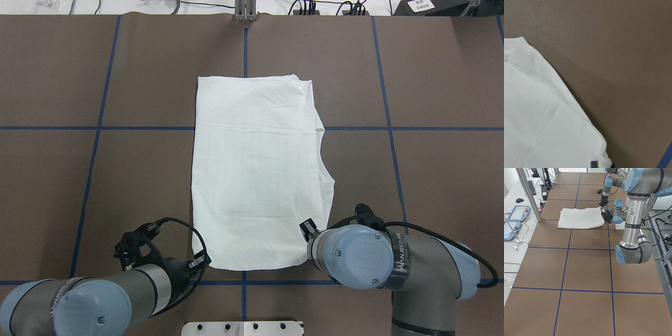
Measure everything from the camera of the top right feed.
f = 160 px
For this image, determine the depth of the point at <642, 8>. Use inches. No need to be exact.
9 inches

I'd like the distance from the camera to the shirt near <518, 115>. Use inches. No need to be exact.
9 inches

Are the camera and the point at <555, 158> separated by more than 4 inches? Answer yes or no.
yes

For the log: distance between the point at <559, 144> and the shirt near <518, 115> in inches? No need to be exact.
3 inches

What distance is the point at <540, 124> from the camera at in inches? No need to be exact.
8 inches

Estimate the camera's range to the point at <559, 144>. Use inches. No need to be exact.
8 inches

